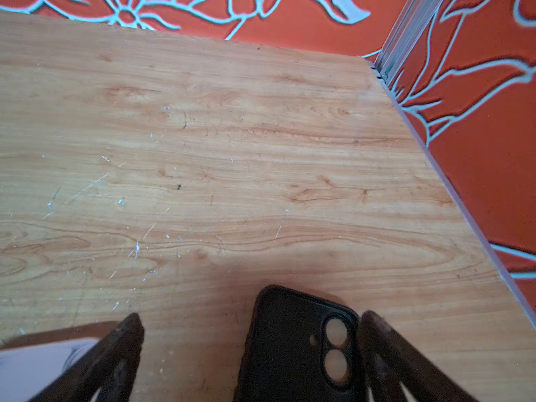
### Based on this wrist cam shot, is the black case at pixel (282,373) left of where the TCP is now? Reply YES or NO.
NO

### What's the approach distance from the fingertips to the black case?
16 millimetres

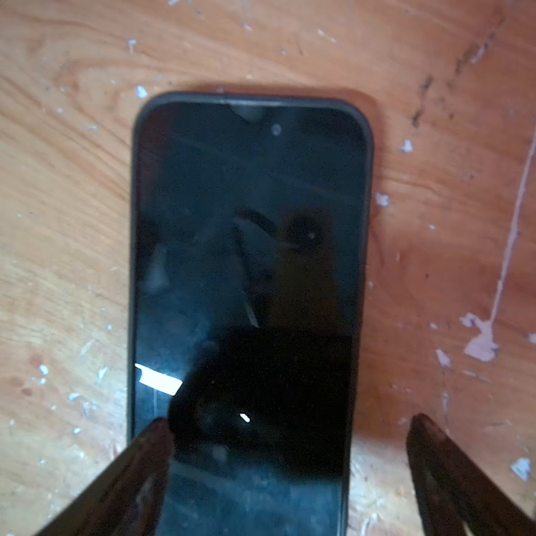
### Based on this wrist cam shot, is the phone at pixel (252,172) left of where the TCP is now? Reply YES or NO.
YES

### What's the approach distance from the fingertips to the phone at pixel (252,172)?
37 millimetres

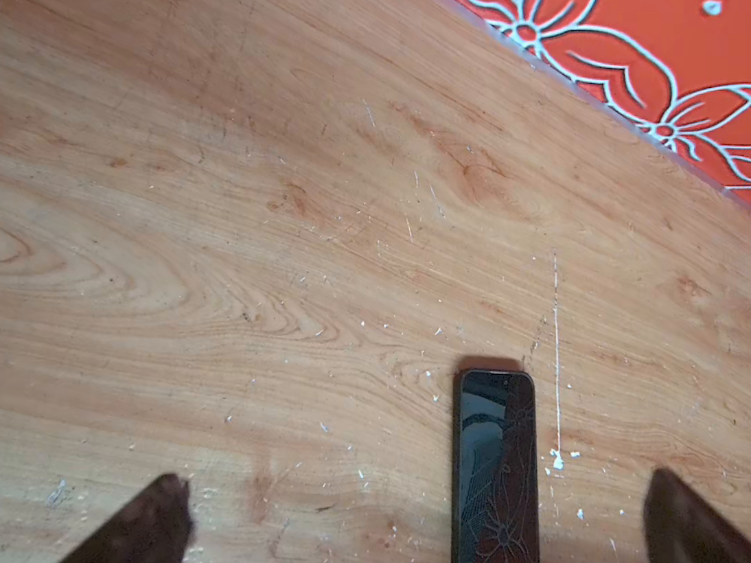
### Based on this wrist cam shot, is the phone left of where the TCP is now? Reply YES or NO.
NO

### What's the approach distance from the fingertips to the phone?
163 millimetres

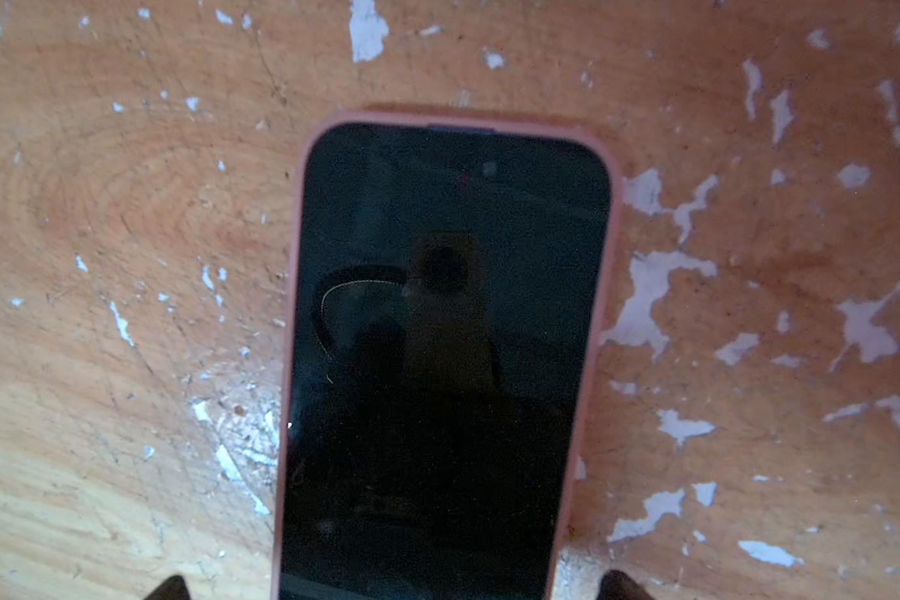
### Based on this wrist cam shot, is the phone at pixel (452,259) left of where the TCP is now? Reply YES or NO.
NO

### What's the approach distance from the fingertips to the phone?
40 millimetres

